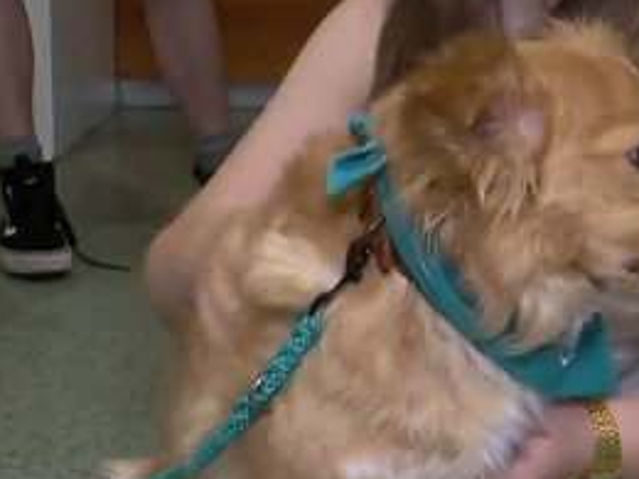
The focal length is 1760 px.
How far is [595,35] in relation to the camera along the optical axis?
3.97ft

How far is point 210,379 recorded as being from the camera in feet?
4.15

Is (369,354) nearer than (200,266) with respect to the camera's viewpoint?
Yes

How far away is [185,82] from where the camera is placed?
127 inches

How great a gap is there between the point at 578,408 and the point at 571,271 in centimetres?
11

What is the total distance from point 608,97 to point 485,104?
0.34 ft

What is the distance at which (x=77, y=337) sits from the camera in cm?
264

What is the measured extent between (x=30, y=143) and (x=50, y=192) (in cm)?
11

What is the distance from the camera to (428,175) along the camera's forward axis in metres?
1.10

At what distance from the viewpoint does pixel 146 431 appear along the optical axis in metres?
2.25

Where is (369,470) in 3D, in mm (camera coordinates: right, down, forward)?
(33, 150, 1155)

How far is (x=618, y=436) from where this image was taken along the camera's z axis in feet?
4.02

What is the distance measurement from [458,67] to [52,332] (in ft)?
5.51

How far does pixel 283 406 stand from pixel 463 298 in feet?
0.46

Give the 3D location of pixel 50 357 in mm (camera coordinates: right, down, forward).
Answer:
(-387, 169, 2554)

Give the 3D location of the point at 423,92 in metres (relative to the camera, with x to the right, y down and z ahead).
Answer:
(0.06, -0.09, 1.08)

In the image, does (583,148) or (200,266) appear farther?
(200,266)

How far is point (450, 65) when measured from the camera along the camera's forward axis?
1.08 m

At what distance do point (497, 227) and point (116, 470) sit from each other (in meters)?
0.56

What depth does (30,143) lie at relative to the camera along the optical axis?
9.91 feet
